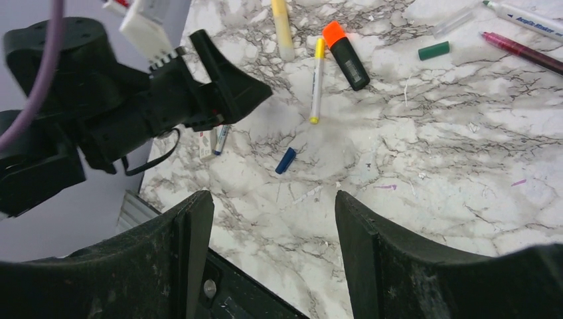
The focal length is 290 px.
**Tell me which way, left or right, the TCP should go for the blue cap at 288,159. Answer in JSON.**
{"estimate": "right"}

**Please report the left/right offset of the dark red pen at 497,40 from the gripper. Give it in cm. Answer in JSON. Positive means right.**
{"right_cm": 21.8}

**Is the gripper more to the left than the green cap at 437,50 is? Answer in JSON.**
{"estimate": true}

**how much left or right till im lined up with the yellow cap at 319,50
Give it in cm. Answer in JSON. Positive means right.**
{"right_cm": 5.8}

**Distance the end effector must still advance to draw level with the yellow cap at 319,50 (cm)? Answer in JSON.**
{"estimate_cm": 30.5}

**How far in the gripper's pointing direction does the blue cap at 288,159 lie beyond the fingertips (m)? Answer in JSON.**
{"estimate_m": 0.189}

